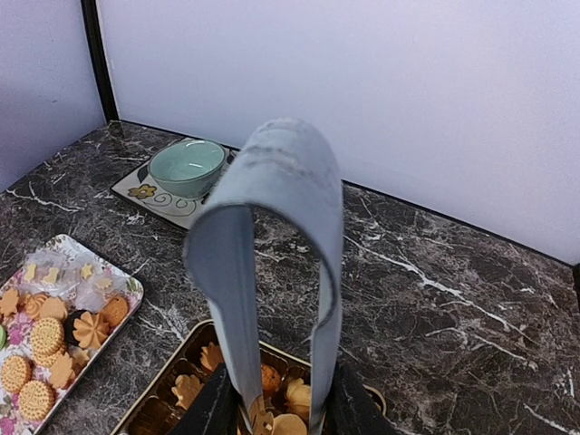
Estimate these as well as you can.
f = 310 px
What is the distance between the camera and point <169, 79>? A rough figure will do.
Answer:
0.61 m
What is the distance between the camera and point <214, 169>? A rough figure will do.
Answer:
0.42 m
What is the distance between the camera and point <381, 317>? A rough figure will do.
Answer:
0.33 m
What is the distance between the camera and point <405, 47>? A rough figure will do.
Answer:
0.37 m
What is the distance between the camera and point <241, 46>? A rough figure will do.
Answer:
0.49 m
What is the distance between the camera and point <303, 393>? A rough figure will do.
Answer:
0.23 m
